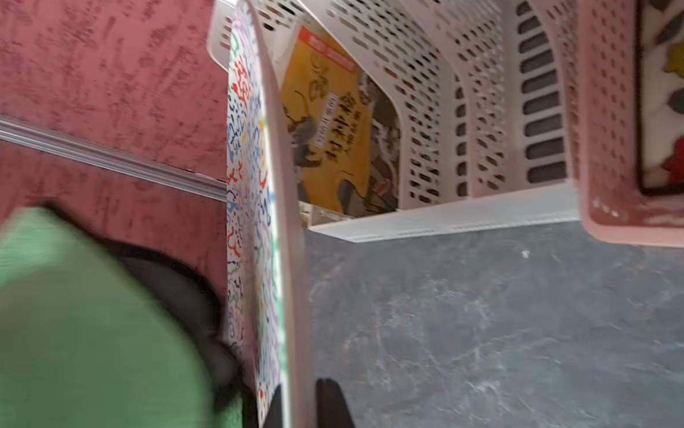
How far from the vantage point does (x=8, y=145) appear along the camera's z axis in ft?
2.323

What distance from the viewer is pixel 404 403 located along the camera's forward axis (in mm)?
482

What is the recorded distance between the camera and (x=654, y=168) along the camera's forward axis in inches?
13.35

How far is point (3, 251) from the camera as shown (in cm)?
13.4

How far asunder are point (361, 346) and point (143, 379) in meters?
0.444

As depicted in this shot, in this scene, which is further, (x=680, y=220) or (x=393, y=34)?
(x=393, y=34)

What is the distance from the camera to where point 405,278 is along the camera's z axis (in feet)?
1.699

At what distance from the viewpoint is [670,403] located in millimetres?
317

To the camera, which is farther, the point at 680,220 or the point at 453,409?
the point at 453,409

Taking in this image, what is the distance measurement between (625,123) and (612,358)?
18.0cm

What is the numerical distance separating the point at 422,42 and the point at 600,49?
0.215m

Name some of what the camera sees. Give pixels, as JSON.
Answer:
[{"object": "patterned plate", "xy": [253, 202]}]

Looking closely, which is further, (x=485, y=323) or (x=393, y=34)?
(x=393, y=34)

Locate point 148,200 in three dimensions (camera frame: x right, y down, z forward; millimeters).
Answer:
(-456, -30, 872)

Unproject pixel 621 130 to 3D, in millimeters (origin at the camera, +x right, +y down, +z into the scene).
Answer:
(227, -65, 342)

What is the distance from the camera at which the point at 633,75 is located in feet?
1.192

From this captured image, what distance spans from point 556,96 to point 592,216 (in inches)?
6.53

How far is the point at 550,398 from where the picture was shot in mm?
370
